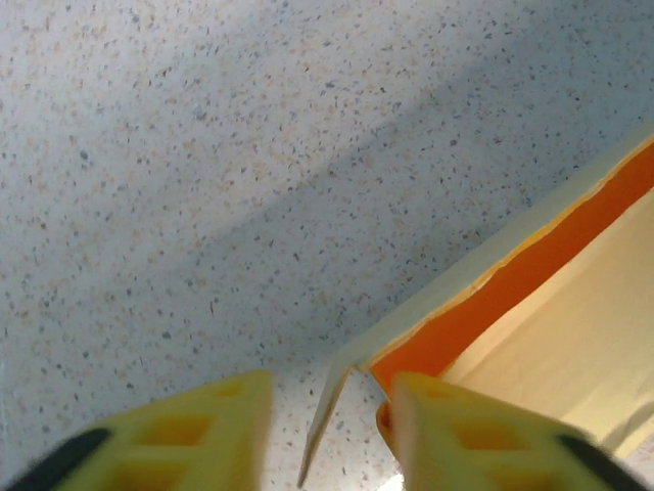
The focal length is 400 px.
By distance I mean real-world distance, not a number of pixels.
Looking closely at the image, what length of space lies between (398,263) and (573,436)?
0.14 metres

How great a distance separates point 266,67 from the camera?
22.0 cm

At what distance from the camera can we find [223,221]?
0.664 feet

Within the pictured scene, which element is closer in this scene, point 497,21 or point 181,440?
point 181,440

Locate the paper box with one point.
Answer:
(531,267)

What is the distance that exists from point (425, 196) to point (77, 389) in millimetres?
194

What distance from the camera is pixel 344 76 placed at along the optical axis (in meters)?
0.22

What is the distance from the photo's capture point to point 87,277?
0.20 meters

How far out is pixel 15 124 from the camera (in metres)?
0.21

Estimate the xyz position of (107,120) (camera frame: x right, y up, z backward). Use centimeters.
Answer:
(-11.8, 6.7, -21.2)

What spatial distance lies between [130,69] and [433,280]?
0.20 metres

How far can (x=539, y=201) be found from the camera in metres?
0.21

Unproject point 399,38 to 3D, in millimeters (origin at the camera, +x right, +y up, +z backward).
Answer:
(41, 118, -226)

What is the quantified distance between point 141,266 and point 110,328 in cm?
3.3

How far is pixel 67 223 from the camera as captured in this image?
0.20m

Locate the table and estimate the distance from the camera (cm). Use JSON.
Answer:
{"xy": [203, 153], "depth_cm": 21.0}

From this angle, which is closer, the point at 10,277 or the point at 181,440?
the point at 181,440

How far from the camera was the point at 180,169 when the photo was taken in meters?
0.21

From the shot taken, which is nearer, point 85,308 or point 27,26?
point 85,308
